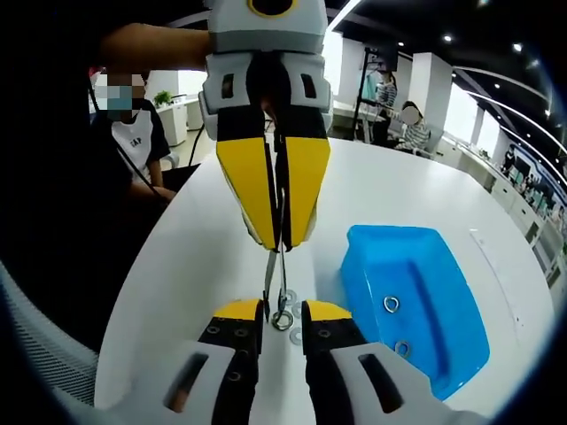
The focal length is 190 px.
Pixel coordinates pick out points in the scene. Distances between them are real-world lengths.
est. distance point (381,180) to point (164,221):
415mm
farther item, point (421,335) vs point (375,92):
Point (375,92)
depth at point (195,285):
160mm
point (391,101) camera depth:
1475mm
measured distance point (421,335) to point (331,285):
113mm
